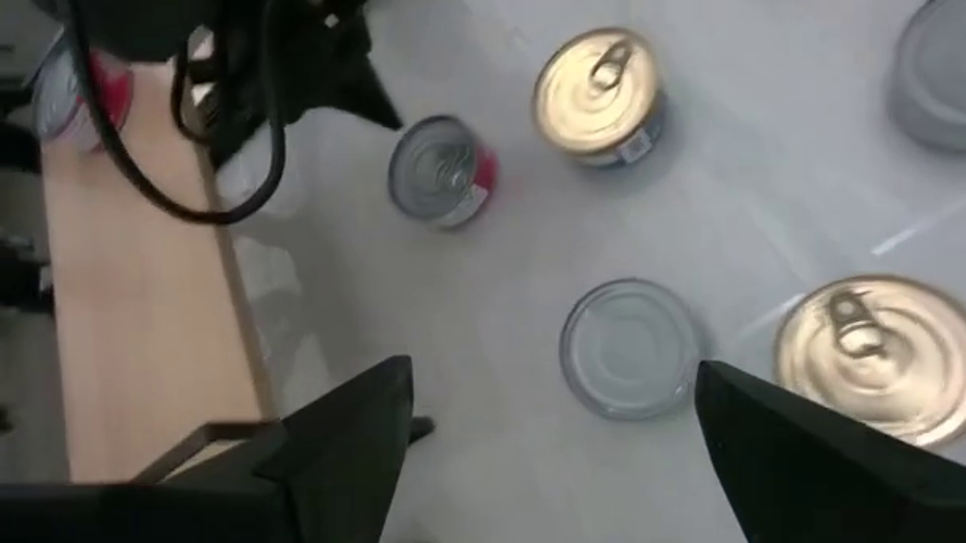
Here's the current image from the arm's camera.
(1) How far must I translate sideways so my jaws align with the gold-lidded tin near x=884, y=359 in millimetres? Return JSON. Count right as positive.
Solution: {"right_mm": 163}
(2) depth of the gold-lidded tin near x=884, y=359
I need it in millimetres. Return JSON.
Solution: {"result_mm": 239}
